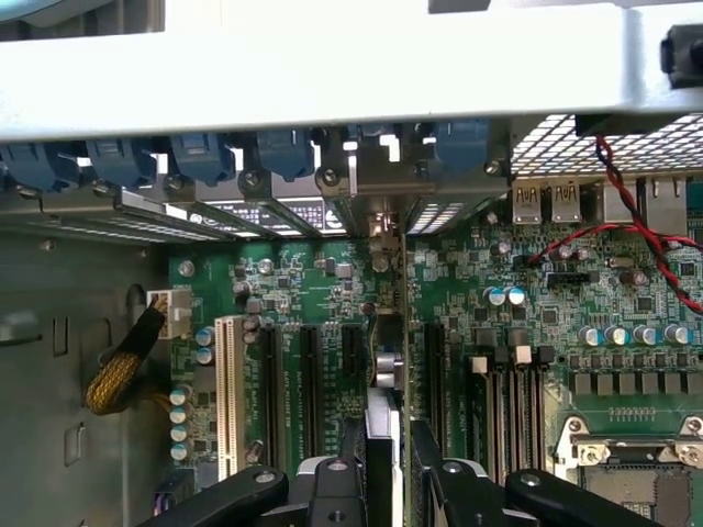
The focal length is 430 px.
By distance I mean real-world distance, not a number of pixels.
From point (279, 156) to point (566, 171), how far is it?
13.2cm

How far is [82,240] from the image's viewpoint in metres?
0.17

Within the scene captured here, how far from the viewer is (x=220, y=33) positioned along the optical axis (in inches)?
2.72

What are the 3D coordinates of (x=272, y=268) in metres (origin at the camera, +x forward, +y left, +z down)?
(0.222, 0.040, 0.000)

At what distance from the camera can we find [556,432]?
0.21 meters

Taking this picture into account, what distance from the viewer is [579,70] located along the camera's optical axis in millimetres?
66

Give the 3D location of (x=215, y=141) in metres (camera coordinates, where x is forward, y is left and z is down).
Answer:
(0.098, 0.031, -0.029)

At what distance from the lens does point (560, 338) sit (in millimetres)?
212

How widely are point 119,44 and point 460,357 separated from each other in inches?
7.51

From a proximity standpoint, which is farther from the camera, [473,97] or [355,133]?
[355,133]

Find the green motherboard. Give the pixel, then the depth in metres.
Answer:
(298, 286), 0.221 metres

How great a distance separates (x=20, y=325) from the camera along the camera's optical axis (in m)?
0.14

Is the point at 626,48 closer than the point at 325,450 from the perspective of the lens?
Yes

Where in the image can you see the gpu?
(383, 374)

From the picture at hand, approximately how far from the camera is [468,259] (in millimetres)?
216

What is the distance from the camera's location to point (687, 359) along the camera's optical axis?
0.21 metres

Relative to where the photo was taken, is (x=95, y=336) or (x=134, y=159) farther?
(x=95, y=336)

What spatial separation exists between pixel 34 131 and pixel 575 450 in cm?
24.0

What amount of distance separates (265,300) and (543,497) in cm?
15.8
